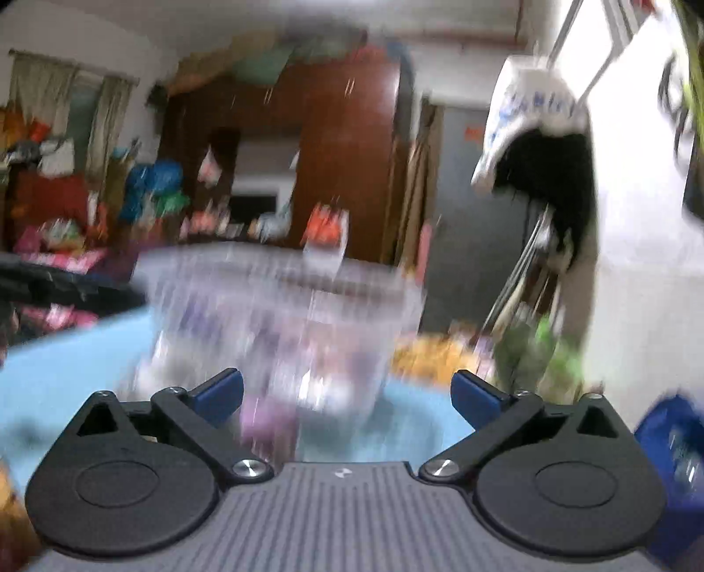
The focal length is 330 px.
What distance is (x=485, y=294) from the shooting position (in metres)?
2.45

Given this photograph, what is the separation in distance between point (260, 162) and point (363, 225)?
152.8cm

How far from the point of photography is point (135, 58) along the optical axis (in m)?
2.51

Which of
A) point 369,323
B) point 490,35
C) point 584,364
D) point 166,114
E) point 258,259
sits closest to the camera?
point 369,323

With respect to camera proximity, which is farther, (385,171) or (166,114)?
(166,114)

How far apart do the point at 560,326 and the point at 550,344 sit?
716 mm

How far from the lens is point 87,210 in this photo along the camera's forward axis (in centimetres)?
241.5

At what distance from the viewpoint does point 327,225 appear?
2404mm

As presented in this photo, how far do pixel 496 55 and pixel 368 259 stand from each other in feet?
7.63

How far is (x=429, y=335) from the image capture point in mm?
2629

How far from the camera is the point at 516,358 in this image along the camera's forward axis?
851mm

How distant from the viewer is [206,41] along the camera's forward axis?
9.171 feet

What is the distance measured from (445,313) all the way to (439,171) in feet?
3.76

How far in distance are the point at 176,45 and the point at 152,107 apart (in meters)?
0.92

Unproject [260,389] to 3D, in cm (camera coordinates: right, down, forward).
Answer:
(-7.6, 8.1, 26.8)

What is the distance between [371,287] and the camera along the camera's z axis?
39.5 cm

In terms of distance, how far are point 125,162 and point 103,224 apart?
0.71 meters

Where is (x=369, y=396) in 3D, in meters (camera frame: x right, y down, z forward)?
(0.017, 0.083, 0.262)

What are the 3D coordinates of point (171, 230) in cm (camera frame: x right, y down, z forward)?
(-170.3, -62.0, 279.1)

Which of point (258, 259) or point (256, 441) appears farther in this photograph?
point (258, 259)

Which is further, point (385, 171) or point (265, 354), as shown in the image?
point (385, 171)

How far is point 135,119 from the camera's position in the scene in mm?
2854

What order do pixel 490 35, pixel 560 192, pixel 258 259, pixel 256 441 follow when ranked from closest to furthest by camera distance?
pixel 256 441 < pixel 258 259 < pixel 560 192 < pixel 490 35
